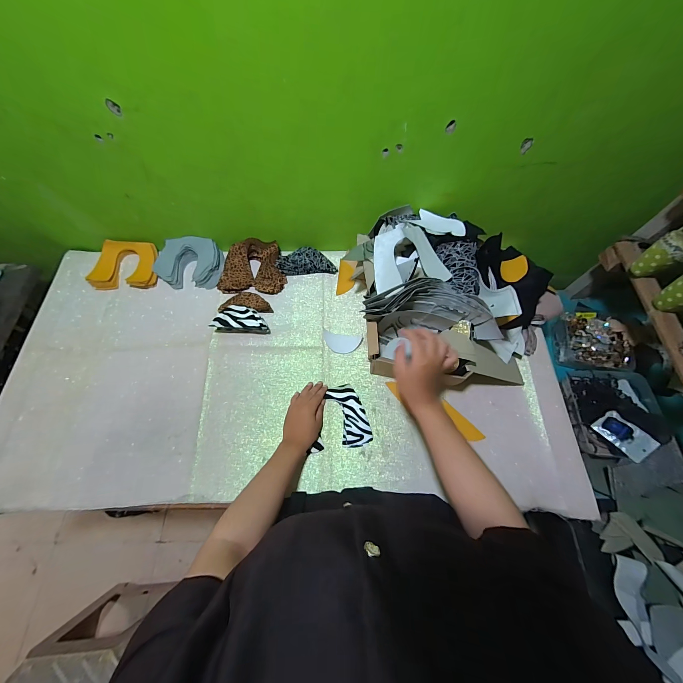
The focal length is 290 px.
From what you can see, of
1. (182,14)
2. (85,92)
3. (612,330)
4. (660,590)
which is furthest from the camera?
(612,330)

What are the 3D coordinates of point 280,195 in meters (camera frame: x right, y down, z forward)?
(-0.133, -0.319, 0.628)

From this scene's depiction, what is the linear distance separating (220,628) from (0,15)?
0.73 meters

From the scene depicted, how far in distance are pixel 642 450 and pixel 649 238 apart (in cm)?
46.1

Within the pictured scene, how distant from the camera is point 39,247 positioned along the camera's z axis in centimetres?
74.2

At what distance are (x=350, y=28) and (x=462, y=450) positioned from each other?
1.973ft

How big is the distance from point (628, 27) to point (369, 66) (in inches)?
13.31

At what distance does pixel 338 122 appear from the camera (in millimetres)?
489

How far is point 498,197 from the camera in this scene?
62.2cm

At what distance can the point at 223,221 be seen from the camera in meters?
0.70

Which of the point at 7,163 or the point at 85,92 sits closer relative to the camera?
the point at 85,92

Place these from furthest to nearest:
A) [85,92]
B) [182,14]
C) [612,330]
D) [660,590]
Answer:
[612,330] > [660,590] > [85,92] > [182,14]

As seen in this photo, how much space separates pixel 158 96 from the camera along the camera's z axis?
1.470 ft

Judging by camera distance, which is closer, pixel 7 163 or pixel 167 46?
pixel 167 46

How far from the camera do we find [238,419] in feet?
1.97

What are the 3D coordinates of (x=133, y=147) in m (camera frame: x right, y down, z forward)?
(-0.379, -0.353, 0.522)

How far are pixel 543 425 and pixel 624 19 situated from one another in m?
0.63

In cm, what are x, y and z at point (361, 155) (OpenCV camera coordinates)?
(3.7, -34.8, 53.5)

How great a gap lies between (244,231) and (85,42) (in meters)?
0.38

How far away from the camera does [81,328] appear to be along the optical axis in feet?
2.22

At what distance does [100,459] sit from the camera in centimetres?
57.2

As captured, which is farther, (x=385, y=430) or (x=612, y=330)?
(x=612, y=330)

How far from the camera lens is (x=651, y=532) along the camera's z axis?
60.1 cm
